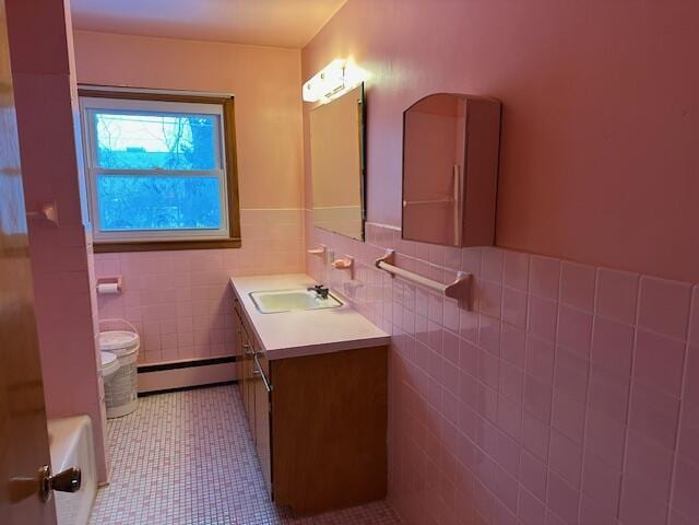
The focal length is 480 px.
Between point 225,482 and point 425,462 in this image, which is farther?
point 225,482

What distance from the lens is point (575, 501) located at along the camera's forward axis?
1.15 meters

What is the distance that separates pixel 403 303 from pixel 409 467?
0.70 metres

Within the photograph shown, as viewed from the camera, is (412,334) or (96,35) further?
(96,35)

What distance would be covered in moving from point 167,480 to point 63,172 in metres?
1.57

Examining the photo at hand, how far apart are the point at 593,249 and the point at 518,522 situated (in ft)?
2.66

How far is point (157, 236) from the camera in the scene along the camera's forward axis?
337 centimetres

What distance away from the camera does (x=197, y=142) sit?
3391 millimetres

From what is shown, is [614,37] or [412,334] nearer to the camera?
[614,37]

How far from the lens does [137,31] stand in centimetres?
300

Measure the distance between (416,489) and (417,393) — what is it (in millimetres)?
416

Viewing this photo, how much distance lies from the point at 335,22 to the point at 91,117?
1730 millimetres

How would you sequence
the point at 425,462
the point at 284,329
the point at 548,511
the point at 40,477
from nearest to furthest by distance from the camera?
the point at 40,477
the point at 548,511
the point at 425,462
the point at 284,329

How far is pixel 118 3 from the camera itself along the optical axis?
255cm

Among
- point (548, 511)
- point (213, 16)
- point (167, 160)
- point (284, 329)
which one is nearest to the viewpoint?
point (548, 511)

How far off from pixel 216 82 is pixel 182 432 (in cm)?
229

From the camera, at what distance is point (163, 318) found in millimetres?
3426

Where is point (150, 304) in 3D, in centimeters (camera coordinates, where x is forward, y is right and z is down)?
(338, -141, 30)

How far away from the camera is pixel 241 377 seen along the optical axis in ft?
10.0

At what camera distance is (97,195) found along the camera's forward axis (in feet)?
10.6

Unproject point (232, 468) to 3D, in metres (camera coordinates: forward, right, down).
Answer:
(2.51, -0.62, 1.08)

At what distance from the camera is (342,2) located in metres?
2.51

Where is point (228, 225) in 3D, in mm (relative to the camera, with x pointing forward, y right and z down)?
(3514, -885, -268)
